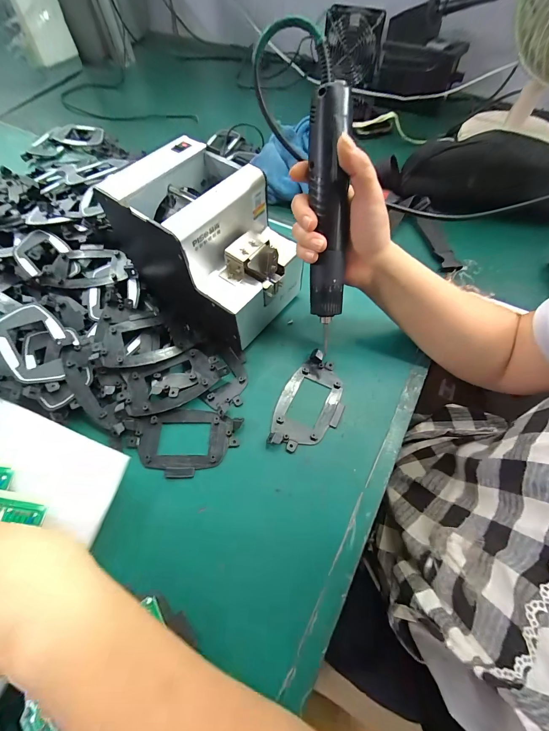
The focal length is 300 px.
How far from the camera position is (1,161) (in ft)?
1.923

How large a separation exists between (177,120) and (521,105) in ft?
2.222

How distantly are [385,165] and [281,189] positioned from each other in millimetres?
178

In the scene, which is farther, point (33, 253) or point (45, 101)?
point (45, 101)

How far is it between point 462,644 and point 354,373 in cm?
24.2

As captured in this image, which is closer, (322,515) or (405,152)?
(322,515)

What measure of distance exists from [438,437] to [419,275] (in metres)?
0.254

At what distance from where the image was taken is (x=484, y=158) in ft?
1.487

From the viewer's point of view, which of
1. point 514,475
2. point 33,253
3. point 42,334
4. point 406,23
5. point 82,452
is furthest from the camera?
point 406,23

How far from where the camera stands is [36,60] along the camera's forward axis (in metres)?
0.712

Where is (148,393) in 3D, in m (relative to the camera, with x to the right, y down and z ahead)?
(-0.140, 0.031, 0.333)

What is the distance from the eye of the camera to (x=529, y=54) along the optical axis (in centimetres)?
45.1

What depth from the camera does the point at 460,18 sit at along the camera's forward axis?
551mm

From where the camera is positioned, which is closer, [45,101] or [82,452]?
[82,452]

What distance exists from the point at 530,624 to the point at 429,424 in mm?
344

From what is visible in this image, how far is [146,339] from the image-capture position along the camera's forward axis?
0.370 meters

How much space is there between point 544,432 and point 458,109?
0.726 meters

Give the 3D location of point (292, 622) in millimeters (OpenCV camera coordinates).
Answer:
(15, 213, 249)

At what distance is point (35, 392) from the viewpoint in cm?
31.2

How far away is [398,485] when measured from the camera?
39.0 centimetres

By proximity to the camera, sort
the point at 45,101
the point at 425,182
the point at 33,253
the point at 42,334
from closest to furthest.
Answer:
the point at 42,334 → the point at 33,253 → the point at 425,182 → the point at 45,101

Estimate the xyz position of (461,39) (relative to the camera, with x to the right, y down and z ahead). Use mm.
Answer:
(359, -625, 574)

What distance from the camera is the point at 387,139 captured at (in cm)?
63.1
